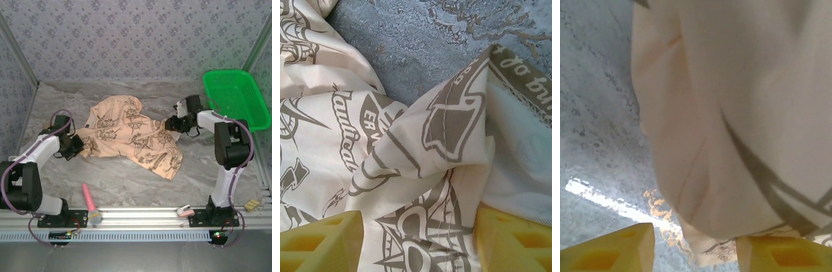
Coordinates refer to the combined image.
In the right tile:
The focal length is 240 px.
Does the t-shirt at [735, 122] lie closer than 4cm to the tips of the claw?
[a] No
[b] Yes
a
